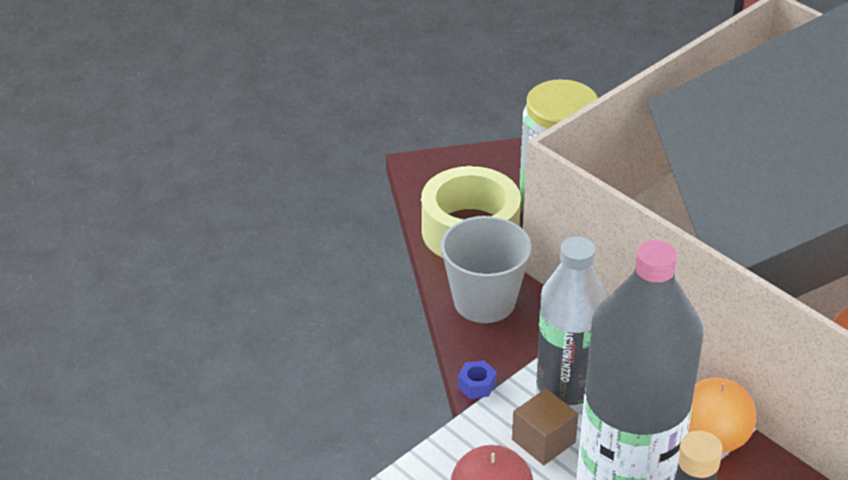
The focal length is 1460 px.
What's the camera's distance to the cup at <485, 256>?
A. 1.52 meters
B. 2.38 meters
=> A
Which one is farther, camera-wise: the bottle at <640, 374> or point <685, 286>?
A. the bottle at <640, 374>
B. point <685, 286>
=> B
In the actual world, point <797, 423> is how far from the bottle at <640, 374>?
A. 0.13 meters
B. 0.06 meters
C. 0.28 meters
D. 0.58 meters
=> C
